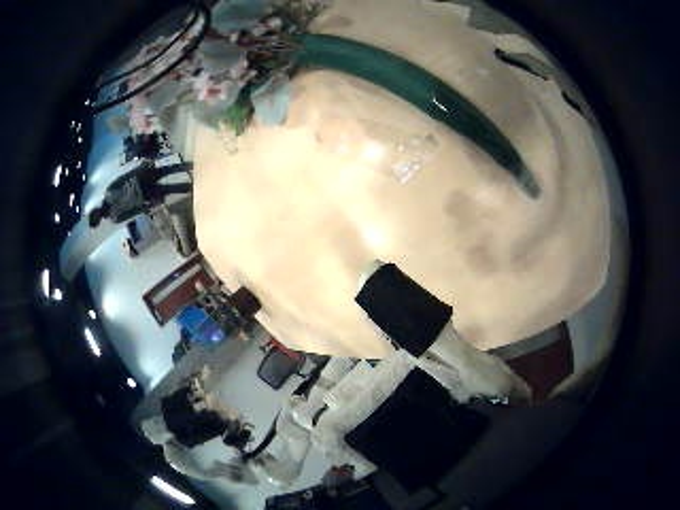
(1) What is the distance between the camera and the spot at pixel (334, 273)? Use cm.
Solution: I'd estimate 27.3 centimeters.
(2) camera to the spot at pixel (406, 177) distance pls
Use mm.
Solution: Roughly 145 millimeters.
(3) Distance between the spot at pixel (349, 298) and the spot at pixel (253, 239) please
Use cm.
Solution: Roughly 25.1 centimeters in a straight line.
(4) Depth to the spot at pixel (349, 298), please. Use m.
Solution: Maybe 0.292 meters.
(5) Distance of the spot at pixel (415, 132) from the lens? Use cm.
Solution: Maybe 11.7 centimeters.
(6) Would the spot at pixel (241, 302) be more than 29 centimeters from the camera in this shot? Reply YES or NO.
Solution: YES
